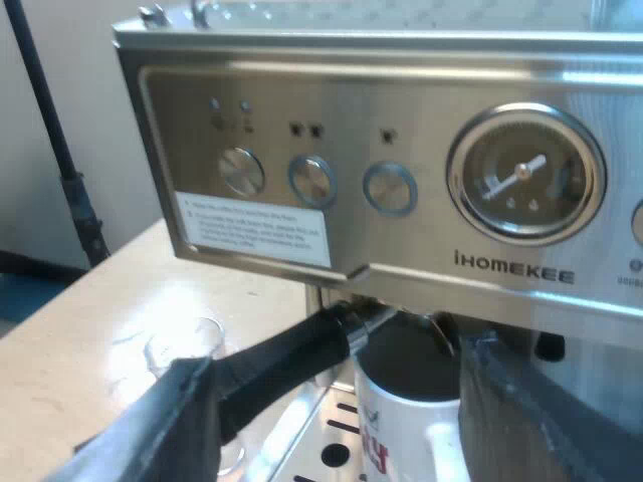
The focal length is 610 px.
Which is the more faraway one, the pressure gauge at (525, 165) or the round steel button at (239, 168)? round steel button
